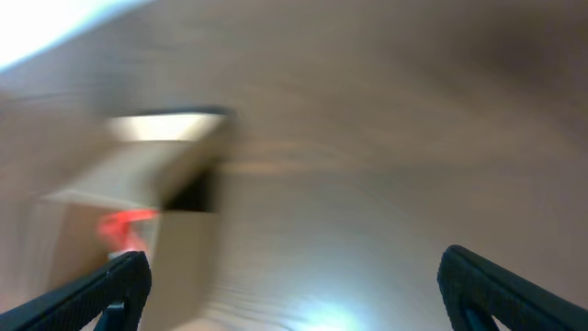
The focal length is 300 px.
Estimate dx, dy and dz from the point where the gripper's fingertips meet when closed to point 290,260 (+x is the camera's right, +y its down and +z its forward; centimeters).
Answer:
(0.0, 7.3, 23.8)

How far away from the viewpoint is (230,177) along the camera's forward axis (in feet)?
1.27

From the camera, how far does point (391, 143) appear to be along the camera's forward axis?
0.30m

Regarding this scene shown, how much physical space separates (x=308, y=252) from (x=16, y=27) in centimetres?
75.6

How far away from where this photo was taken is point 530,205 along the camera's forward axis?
244 mm

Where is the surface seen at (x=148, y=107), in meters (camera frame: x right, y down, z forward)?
(-0.232, -0.092, 0.482)

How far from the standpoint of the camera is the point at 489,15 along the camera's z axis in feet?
0.91

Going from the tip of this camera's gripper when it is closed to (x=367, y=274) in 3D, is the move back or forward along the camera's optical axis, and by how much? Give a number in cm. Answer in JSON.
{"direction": "forward", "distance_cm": 19.9}

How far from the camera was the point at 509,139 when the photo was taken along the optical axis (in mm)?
257

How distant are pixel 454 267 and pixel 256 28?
1.287ft

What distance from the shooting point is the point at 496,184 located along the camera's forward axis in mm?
256

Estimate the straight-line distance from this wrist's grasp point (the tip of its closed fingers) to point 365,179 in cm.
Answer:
22.7

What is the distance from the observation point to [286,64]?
14.64 inches

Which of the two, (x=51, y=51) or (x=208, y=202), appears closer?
(x=208, y=202)

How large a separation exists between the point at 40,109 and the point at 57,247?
0.42m

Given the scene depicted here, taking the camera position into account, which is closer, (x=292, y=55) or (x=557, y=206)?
(x=557, y=206)

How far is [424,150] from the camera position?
28.6cm

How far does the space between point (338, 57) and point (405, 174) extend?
0.15 m

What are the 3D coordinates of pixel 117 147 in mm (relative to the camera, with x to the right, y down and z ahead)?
(-297, -28, 506)

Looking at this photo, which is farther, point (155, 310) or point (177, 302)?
point (177, 302)

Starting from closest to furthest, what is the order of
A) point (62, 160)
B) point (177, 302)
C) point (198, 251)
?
point (177, 302) → point (198, 251) → point (62, 160)

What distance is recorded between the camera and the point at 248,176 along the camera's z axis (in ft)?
1.23

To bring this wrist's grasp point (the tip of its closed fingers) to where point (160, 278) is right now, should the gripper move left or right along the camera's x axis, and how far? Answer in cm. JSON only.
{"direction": "left", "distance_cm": 14.6}

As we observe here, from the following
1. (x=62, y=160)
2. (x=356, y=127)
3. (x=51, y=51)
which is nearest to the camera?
(x=356, y=127)

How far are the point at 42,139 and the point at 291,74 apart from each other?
0.59m

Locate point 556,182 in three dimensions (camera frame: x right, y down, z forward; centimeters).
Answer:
(21.4, 1.5, 23.8)

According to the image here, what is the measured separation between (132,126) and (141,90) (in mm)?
62
